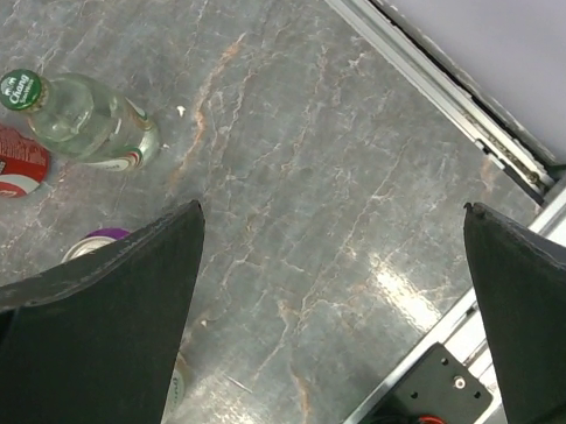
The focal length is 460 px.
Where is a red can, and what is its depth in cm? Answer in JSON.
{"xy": [5, 162], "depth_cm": 37.4}
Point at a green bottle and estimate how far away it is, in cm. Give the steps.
Position in the image: (85, 121)
Edges: (64, 156), (92, 79)
Span in pixels = √((92 − 64)² + (156 − 79)²) = 82 px
Real span ≈ 6.1 cm
Distance = focal length × real span / span in pixels = 460 × 6.1 / 82 = 34.2 cm
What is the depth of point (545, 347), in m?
0.093
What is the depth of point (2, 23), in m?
0.460
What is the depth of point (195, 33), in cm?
46.1
